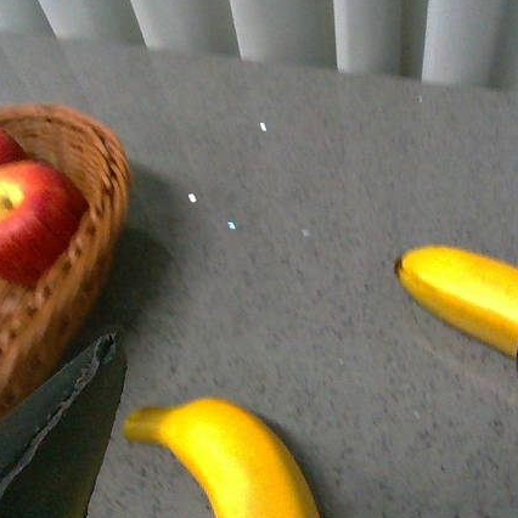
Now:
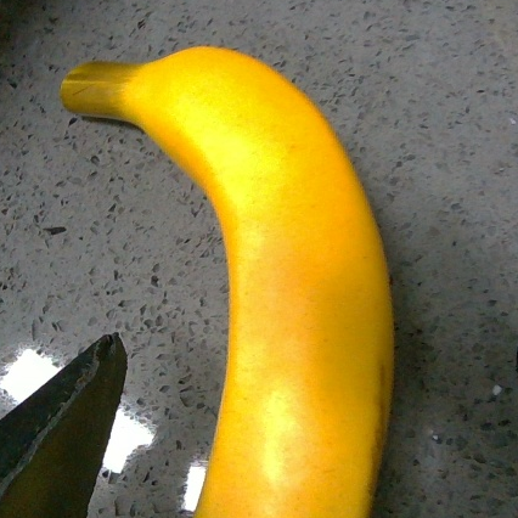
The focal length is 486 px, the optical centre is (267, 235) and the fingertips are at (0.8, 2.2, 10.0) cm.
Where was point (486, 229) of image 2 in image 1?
[405, 501]
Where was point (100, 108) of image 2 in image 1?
[146, 438]
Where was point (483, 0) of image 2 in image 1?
[389, 327]
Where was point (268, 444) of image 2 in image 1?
out of view
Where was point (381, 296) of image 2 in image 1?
out of view
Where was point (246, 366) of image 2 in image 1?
out of view
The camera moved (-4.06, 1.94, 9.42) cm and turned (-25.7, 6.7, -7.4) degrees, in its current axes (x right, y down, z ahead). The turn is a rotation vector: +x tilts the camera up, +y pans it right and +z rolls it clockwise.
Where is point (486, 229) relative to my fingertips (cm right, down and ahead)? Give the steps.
In image 1: (405, 501)
Lens distortion: small
With the camera's turn undone = (405, 501) rotated by (25.7, -6.7, 7.4) degrees = (314, 267)
Disparity in x = 314 - 486 = -172 px
Pixels from centre = 314 - 267 = 47 px
Depth = (focal length * move right - pixels from centre * move ahead) / disparity = (486 * (-4.06) - 47 * 9.42) / (-172) = (-1973.16 - 442.74) / (-172) = -2415.9 / (-172) = 14.0 cm
Right of the camera = (x - centre x) * depth / focal length = (486 - 267) * 14.0 / 486 = 6.3 cm
Down from the camera = (y - centre y) * depth / focal length = (229 - 235) * 14.0 / 486 = -0.2 cm
From the fingertips = (right, down, depth) - fingertips = (6.3, -0.2, 14.0) - (0.8, 2.2, 10.0) = (5.5, -2.4, 4.0) cm
Is that point where the fingertips would close? no
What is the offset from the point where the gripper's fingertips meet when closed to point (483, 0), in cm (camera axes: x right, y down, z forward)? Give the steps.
In image 1: (389, 327)
Lens distortion: small
With the camera's turn undone = (389, 327) rotated by (25.7, -6.7, 7.4) degrees = (332, 117)
Disparity in x = 332 - 483 = -151 px
Pixels from centre = 332 - 267 = 65 px
Depth = (focal length * move right - pixels from centre * move ahead) / disparity = (486 * (-4.06) - 65 * 9.42) / (-151) = (-1973.16 - 612.3) / (-151) = -2585.46 / (-151) = 17.1 cm
Right of the camera ≈ 7.7 cm
Down from the camera ≈ -8.4 cm
From the fingertips = (right, down, depth) - fingertips = (7.7, -8.4, 17.1) - (0.8, 2.2, 10.0) = (6.9, -10.6, 7.1) cm
Is that point where the fingertips would close? no
